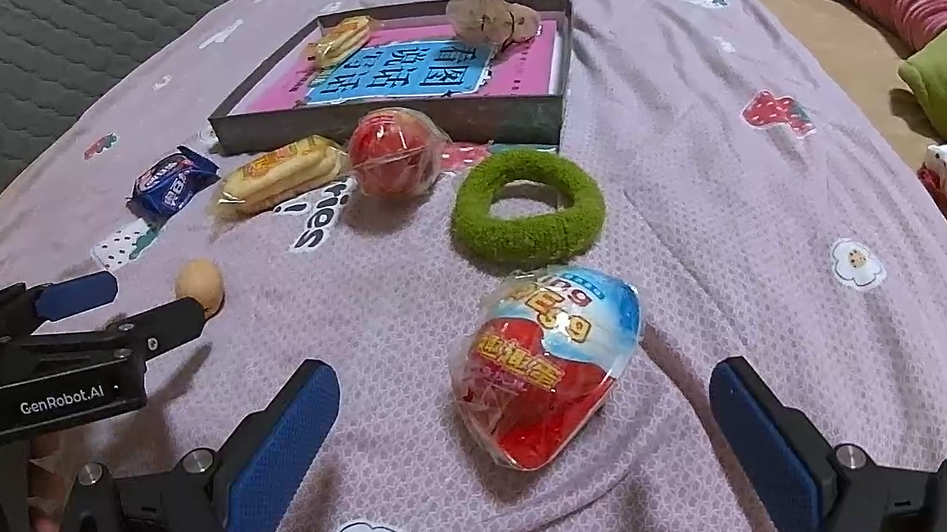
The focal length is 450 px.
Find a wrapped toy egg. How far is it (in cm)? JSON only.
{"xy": [547, 369], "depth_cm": 12.8}
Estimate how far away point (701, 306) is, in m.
0.185
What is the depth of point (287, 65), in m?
0.418
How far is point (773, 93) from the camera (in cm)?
32.8
